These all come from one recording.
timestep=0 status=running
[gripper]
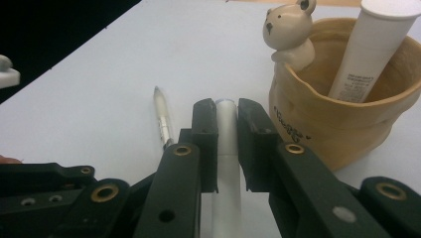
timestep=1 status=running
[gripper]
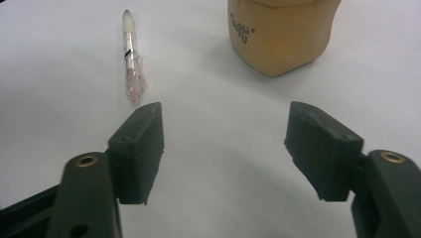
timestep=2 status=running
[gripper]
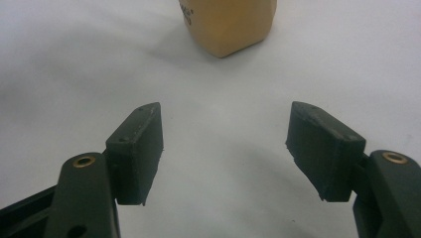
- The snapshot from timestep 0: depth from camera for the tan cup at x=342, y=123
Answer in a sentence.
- The distance between the camera and the tan cup at x=342, y=123 comes out to 110 mm.
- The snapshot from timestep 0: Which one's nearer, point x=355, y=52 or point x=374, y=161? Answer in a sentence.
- Comparing point x=355, y=52 with point x=374, y=161, the nearer to the camera is point x=355, y=52.
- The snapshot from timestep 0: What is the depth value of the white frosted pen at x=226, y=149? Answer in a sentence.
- The range from the camera to the white frosted pen at x=226, y=149 is 101 mm.
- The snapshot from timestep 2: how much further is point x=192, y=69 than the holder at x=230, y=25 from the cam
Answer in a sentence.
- The offset in depth of point x=192, y=69 relative to the holder at x=230, y=25 is 27 mm.
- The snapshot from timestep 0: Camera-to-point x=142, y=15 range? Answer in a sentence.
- Point x=142, y=15 has a depth from the camera of 410 mm.
